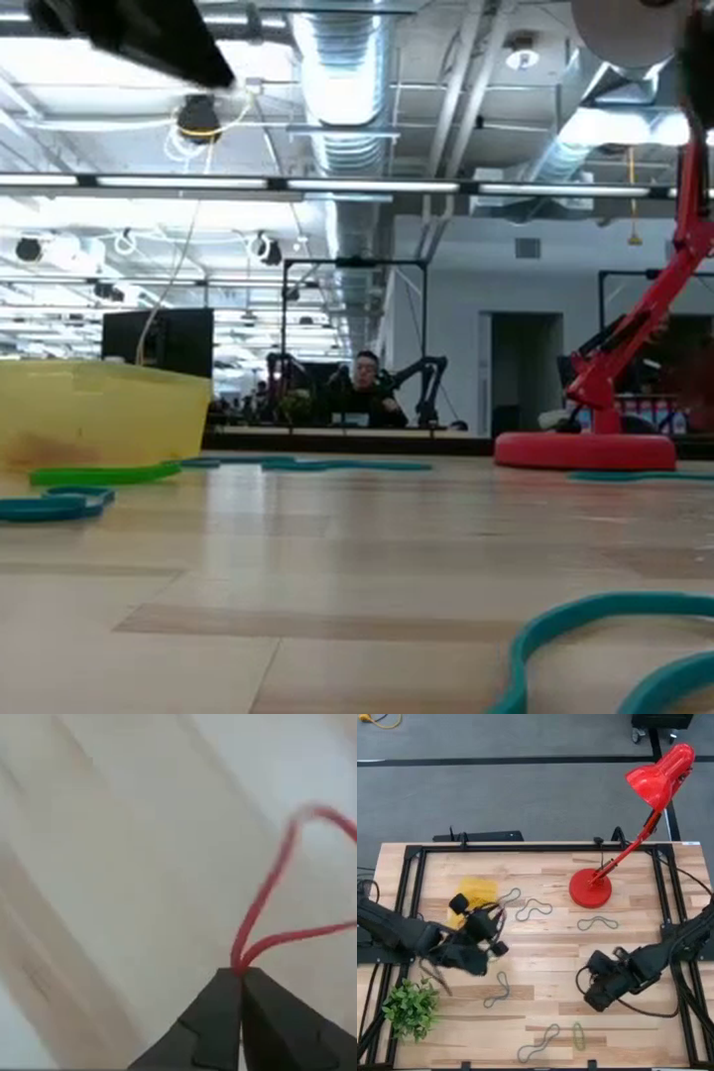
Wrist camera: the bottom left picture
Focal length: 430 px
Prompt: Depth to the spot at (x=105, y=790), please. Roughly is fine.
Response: Around 185 millimeters.

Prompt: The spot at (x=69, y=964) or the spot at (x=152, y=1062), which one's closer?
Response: The spot at (x=152, y=1062).

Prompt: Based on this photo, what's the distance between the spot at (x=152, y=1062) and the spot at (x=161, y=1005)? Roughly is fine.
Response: Around 121 millimeters.

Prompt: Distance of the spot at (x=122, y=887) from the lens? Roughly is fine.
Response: Around 183 millimeters.

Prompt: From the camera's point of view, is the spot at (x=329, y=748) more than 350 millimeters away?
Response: No.

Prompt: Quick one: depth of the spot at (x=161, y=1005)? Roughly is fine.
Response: Around 178 millimeters.

